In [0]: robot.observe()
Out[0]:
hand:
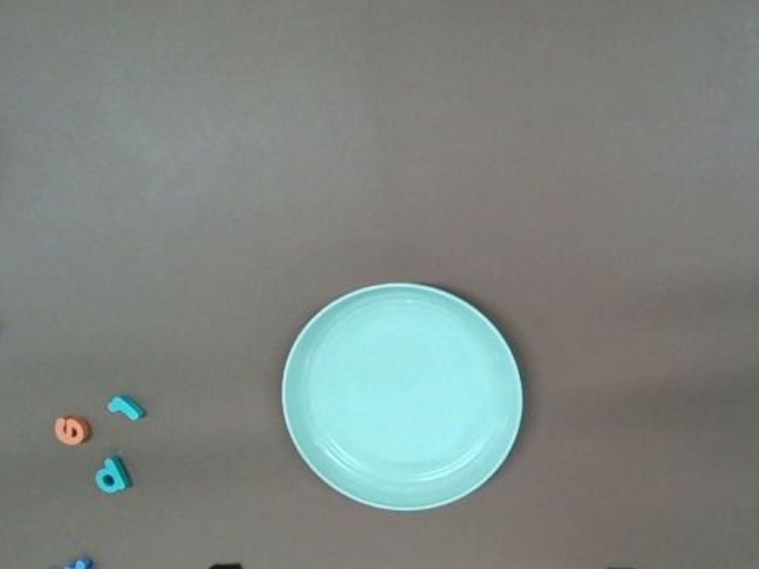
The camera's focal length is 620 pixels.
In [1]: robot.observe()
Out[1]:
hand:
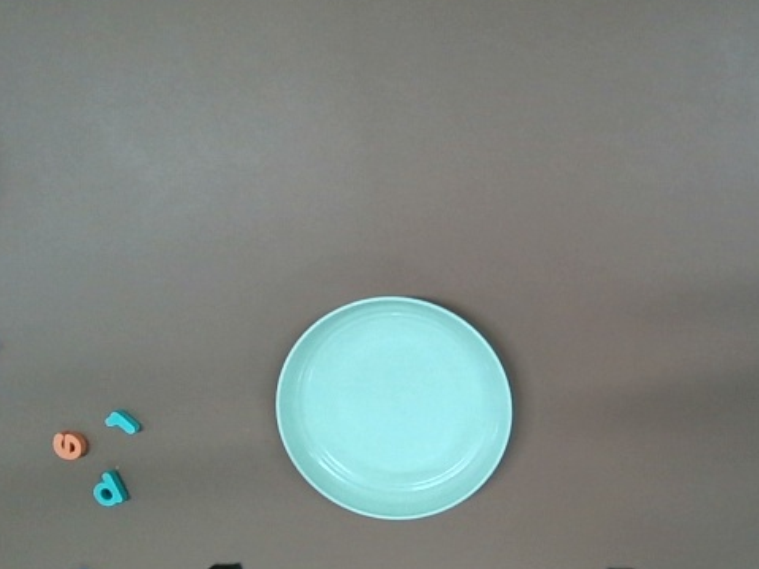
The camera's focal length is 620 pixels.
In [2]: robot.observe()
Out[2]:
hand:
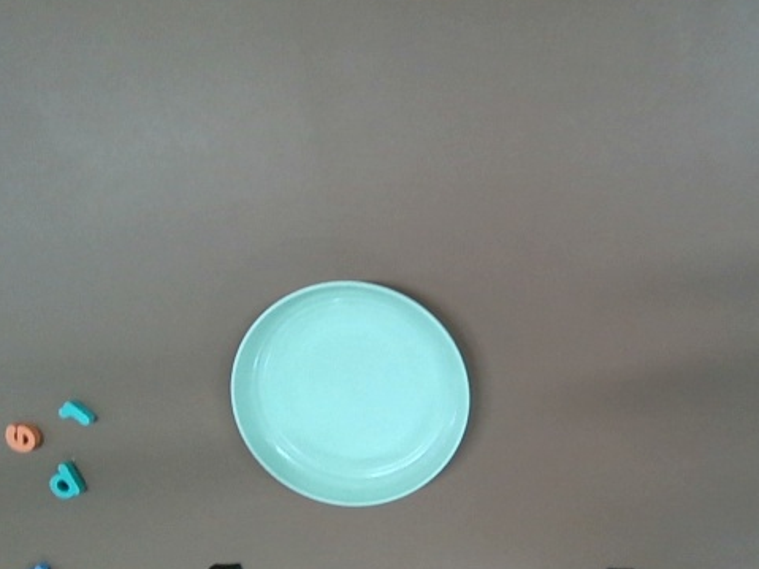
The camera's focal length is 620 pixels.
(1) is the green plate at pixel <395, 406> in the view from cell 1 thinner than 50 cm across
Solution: yep
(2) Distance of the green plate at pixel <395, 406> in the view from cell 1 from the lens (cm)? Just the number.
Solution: 53.9
